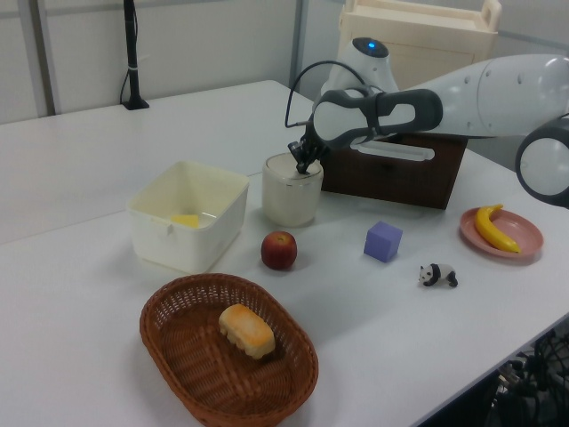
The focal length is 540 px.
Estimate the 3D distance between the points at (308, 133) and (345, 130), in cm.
22.9
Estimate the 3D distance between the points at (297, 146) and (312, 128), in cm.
5.7
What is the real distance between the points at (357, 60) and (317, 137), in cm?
20.2
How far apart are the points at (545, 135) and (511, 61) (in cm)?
14.4
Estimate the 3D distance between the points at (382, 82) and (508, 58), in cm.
25.7
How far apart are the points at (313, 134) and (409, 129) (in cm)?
32.6
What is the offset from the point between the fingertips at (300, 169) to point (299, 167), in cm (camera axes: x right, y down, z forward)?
-0.3, -0.2, -2.3
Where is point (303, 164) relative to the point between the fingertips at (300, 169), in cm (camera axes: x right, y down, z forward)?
0.7, -1.0, -3.0
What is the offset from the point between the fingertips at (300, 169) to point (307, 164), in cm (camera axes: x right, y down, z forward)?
1.5, -0.9, -3.1
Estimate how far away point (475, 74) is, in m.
0.757
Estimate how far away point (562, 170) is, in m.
0.611
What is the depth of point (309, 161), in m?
1.211
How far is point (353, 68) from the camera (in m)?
0.964
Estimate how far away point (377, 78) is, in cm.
95.4
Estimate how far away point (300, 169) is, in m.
1.228
